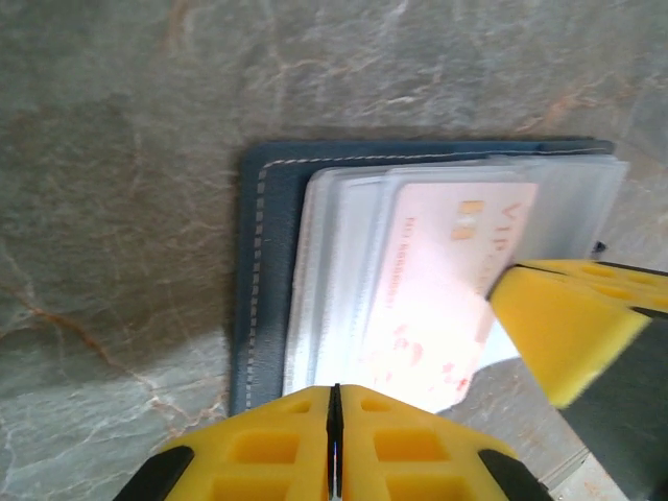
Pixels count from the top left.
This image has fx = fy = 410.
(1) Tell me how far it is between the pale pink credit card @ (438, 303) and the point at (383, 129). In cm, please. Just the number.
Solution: 5.6
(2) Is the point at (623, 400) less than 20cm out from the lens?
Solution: Yes.
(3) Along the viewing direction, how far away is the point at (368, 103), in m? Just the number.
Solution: 0.091
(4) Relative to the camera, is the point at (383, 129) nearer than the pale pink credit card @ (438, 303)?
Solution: Yes.
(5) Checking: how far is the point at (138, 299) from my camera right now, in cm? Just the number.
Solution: 8.1
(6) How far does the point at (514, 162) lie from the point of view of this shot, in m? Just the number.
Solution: 0.122
